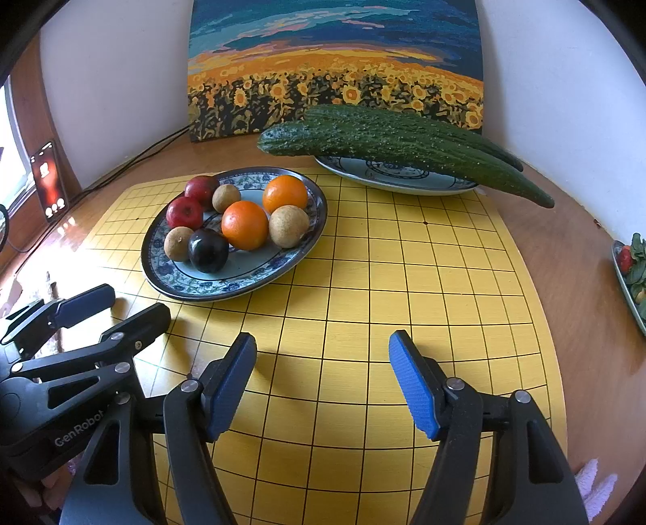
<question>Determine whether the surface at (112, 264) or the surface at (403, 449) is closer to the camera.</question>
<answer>surface at (403, 449)</answer>
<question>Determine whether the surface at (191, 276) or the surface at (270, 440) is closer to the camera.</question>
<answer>surface at (270, 440)</answer>
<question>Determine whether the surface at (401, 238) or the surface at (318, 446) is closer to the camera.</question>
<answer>surface at (318, 446)</answer>
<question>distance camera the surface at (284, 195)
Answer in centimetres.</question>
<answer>16.0</answer>
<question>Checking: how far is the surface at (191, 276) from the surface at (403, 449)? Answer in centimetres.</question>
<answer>16.1</answer>
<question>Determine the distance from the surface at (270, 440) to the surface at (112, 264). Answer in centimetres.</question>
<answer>20.6</answer>
